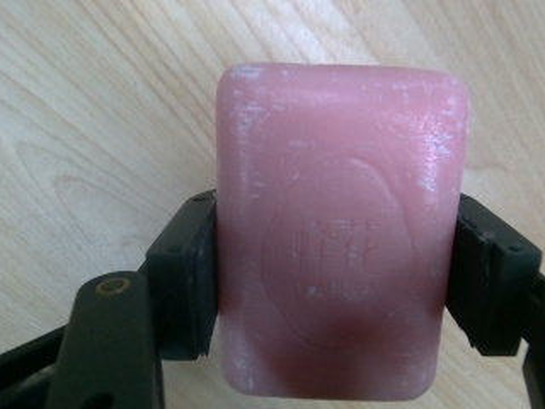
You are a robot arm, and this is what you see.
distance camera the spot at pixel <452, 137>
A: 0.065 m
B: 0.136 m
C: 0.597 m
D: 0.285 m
A
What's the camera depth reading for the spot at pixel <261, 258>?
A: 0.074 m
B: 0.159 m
A
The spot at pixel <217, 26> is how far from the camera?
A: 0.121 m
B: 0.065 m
A
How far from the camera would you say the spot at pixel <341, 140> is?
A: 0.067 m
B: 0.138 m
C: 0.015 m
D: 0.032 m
A
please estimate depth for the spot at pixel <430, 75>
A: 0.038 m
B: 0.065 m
B
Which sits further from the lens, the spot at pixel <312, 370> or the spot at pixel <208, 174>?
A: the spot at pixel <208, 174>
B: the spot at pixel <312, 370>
A
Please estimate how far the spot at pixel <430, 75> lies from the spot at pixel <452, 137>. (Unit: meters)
0.012 m
